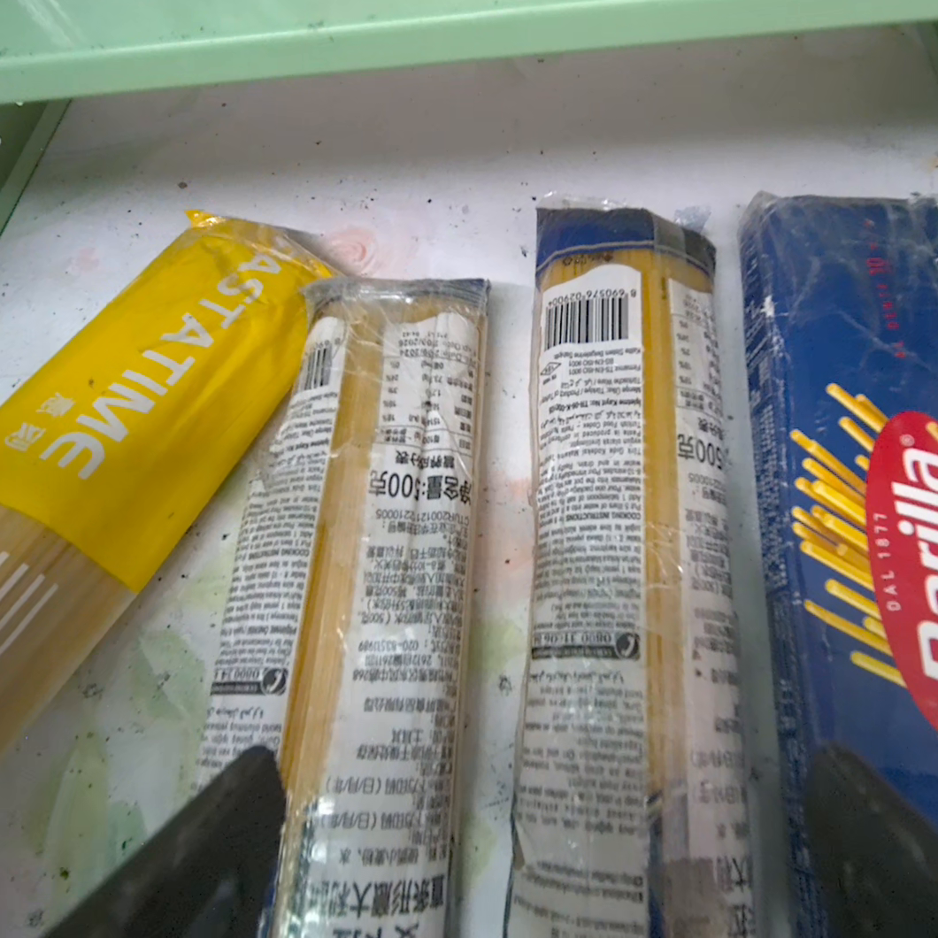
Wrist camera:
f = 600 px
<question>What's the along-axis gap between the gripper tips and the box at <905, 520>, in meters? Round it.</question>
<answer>0.07 meters.</answer>
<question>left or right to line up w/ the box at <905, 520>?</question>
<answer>Right.</answer>
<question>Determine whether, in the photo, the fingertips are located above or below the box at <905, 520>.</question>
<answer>Below.</answer>
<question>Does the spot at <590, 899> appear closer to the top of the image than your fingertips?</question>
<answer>No.</answer>
